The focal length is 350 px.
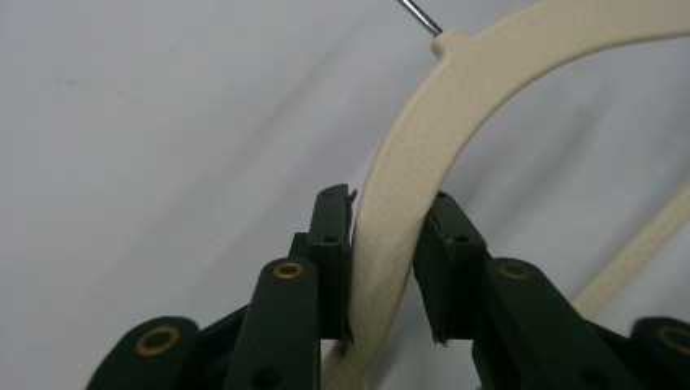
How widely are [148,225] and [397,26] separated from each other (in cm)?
14.8

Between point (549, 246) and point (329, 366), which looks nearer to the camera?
point (329, 366)

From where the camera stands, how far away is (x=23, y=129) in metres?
0.173

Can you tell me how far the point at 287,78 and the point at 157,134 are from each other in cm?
6.6

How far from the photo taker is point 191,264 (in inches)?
5.45

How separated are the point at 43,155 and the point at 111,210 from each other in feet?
0.169

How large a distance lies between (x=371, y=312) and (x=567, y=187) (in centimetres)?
9.9

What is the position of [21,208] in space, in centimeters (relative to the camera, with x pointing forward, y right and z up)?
(15.5, -14.3, -0.6)

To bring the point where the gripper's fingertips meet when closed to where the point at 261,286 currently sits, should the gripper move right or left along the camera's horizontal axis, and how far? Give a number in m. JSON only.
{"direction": "left", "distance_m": 0.026}

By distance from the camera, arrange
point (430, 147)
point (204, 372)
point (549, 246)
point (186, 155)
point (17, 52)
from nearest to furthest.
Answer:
point (204, 372) < point (430, 147) < point (549, 246) < point (186, 155) < point (17, 52)

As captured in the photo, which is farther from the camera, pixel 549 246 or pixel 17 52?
pixel 17 52

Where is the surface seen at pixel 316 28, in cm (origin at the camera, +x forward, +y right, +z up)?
(18.1, -1.5, 8.6)

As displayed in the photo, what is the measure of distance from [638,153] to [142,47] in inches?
9.37

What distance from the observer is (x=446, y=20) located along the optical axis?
175 millimetres

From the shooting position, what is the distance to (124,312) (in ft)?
0.438

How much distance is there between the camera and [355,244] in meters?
0.086

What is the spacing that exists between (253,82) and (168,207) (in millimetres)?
71

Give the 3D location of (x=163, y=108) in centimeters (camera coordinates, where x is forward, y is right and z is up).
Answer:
(17.0, -8.8, 4.2)

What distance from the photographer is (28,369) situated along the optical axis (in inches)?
5.07

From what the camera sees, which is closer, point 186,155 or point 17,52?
point 186,155

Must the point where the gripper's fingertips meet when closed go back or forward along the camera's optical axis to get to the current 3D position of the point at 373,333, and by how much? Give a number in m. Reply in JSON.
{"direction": "back", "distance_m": 0.026}

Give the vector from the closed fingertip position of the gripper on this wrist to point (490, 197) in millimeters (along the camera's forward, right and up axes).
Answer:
(24, 47, 7)

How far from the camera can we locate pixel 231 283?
0.438 ft

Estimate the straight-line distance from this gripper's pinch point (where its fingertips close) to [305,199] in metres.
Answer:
0.041

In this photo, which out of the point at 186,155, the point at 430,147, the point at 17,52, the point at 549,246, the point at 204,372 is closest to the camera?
the point at 204,372

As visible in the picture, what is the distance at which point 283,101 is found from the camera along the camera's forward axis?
164 mm

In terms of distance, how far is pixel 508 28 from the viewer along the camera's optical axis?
0.078 m
